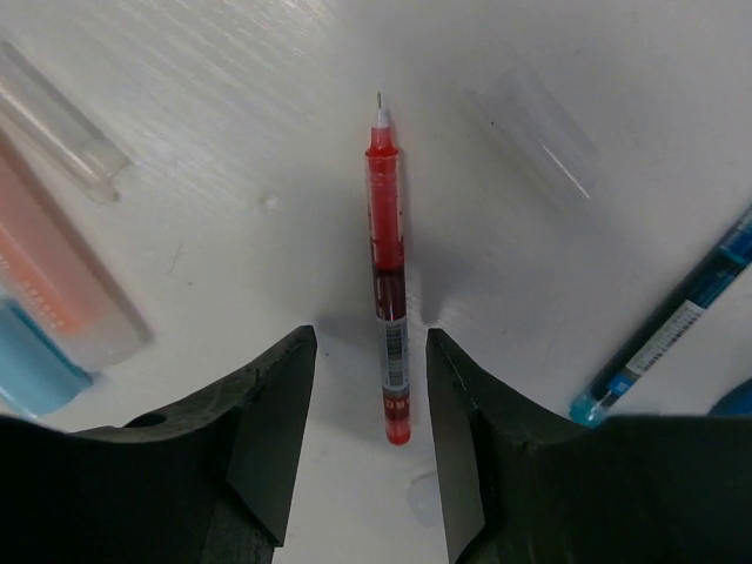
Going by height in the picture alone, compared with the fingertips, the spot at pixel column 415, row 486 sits lower.
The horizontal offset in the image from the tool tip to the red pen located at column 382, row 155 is 0.5 cm right.
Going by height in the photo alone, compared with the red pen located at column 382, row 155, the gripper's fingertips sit lower.
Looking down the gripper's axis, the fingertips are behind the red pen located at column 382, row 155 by 2.1 cm.
